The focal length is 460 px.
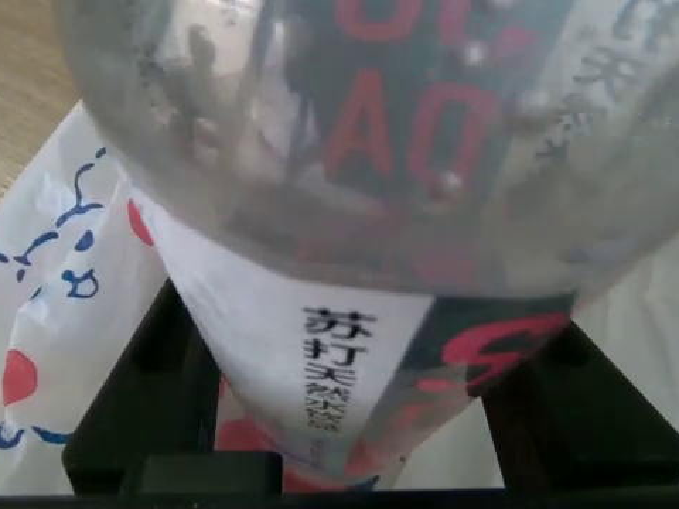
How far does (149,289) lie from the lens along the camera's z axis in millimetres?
171

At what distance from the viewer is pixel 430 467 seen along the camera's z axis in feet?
0.47

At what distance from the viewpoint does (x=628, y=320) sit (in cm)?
13.7

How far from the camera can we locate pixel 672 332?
13.0 centimetres

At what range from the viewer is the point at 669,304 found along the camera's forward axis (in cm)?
13.9

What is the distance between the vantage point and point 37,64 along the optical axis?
24.4 cm

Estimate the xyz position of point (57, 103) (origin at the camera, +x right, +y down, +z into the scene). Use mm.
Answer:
(-149, -80, 228)

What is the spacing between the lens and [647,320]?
0.445 feet

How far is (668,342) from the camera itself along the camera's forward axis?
128mm

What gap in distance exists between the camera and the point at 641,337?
0.13 metres
